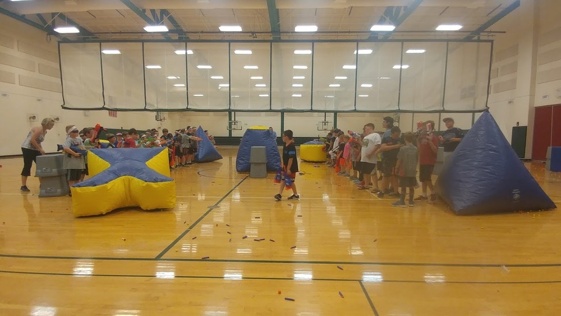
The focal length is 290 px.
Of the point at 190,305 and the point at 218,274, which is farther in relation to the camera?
the point at 218,274

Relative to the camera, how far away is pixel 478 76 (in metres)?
11.7

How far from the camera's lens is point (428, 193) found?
245 inches

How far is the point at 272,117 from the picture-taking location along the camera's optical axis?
26.9 meters

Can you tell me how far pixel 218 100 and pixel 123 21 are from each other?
698 cm

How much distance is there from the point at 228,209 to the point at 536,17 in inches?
649

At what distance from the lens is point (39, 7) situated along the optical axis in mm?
11953

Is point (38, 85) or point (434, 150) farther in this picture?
point (38, 85)

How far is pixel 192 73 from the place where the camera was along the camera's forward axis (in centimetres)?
1241

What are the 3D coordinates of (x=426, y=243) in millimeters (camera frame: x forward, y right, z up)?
(3377, 1684, -993)

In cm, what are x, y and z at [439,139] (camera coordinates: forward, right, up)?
(598, 326, 38)

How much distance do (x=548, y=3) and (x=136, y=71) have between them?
58.4 ft

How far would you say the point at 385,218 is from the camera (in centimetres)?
445

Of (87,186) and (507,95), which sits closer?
(87,186)

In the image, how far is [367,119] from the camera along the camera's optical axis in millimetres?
26359

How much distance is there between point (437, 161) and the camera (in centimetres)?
774

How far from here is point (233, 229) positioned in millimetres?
3873

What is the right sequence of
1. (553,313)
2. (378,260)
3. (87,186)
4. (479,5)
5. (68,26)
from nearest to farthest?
1. (553,313)
2. (378,260)
3. (87,186)
4. (479,5)
5. (68,26)

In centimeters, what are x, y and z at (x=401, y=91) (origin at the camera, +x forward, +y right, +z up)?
(1201, 497, 275)

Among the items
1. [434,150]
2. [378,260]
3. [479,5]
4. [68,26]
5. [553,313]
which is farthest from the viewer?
[68,26]

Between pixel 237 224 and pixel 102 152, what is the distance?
289 centimetres

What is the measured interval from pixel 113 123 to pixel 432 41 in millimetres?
19828

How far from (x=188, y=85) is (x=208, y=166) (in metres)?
3.81
